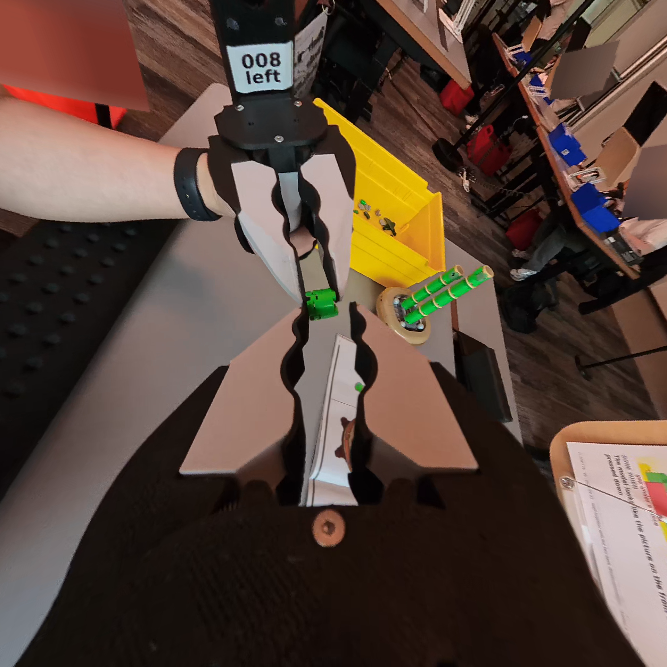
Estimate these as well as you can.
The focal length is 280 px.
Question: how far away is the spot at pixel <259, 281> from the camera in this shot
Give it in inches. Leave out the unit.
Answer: 15.1

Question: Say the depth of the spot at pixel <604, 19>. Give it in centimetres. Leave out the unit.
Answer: 459.1

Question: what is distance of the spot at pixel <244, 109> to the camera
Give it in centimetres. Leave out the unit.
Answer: 18.9

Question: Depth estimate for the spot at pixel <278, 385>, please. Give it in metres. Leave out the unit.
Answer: 0.087

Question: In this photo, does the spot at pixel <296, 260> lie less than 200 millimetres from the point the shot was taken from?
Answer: yes

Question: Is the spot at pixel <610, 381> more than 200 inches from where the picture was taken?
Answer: no

